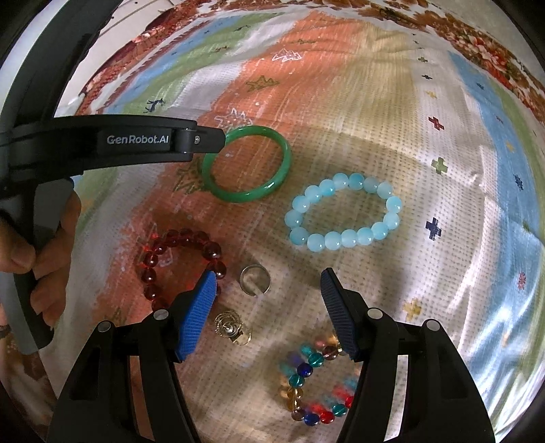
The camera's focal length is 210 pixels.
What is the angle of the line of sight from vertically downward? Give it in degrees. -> 22
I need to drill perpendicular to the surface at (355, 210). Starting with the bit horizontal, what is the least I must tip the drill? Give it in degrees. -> 90
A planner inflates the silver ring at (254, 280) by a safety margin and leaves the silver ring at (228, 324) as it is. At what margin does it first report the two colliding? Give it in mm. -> 14
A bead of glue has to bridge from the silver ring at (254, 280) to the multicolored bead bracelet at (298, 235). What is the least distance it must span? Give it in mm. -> 24
